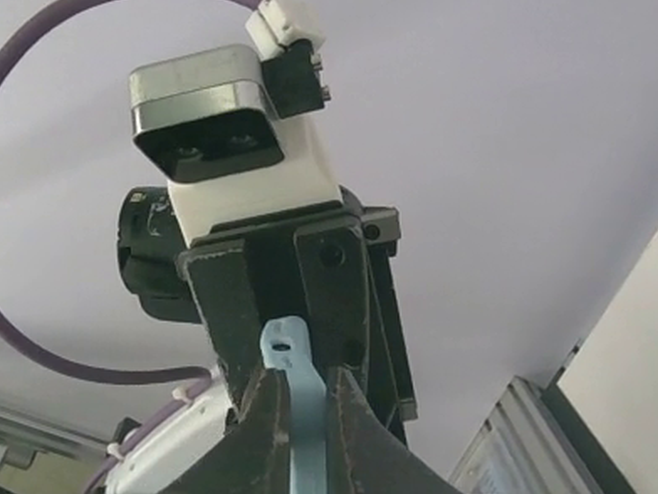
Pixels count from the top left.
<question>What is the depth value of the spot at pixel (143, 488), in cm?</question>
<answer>42.1cm</answer>
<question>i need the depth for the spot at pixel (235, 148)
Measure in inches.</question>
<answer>8.3in</answer>
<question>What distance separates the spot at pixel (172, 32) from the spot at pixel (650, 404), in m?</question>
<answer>0.572m</answer>
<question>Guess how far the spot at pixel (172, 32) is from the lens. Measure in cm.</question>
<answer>65.5cm</answer>
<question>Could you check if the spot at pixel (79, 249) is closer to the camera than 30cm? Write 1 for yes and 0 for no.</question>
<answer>0</answer>
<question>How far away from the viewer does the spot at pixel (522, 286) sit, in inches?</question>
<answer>30.8in</answer>
